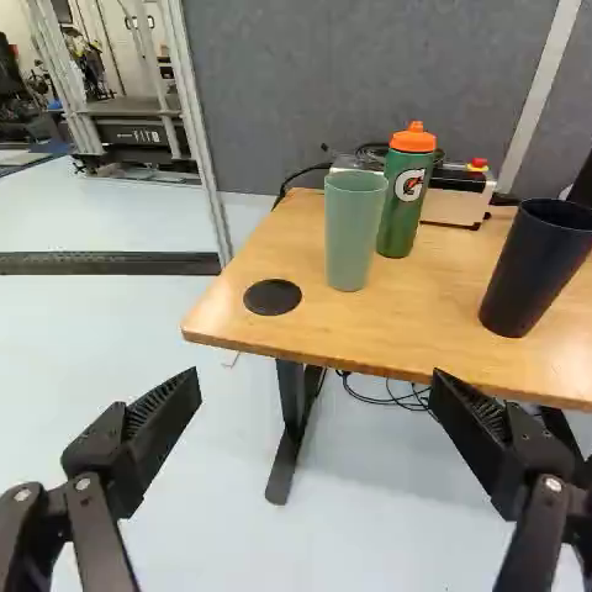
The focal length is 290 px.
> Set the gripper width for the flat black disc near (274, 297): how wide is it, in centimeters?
Something like 9.3cm.
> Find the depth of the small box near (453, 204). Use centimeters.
Looks like 63.1cm.
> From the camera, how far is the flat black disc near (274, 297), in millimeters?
Approximately 469mm.
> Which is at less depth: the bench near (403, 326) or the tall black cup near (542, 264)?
The tall black cup is closer.
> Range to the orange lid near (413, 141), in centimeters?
Around 43.6cm.
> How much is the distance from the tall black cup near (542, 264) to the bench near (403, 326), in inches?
6.9in
